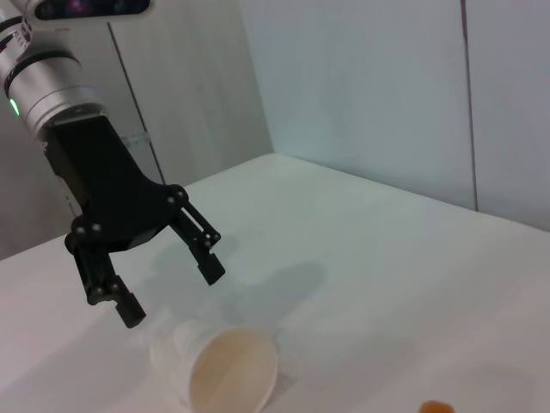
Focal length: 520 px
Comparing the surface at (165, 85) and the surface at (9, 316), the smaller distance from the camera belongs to the surface at (9, 316).
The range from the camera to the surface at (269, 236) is 25 inches.
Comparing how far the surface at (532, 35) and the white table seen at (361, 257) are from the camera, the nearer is the surface at (532, 35).
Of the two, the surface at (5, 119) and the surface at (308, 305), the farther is the surface at (5, 119).
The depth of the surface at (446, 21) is 21 inches.
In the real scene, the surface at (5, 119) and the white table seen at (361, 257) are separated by 77 inches, point to point.
